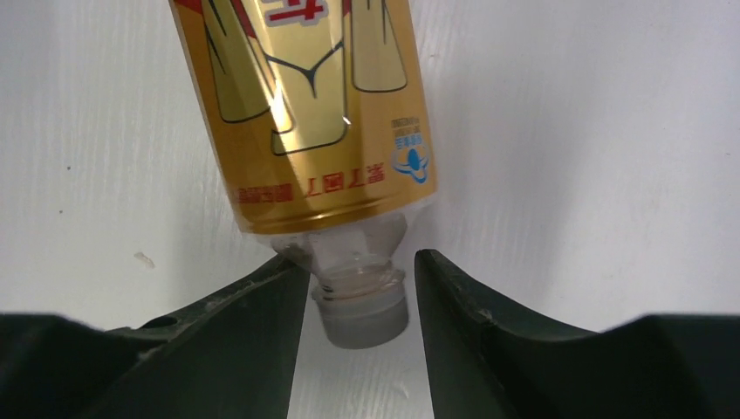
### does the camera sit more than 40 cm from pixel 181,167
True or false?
false

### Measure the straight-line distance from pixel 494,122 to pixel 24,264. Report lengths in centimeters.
I'd say 20.5 cm.

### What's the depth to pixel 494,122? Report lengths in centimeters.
That's 15.8 cm.

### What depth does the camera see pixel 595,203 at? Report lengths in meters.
The camera is 0.163 m from pixel 595,203.

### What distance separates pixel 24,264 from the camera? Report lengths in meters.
Its depth is about 0.155 m.

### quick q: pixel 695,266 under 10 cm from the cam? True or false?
false

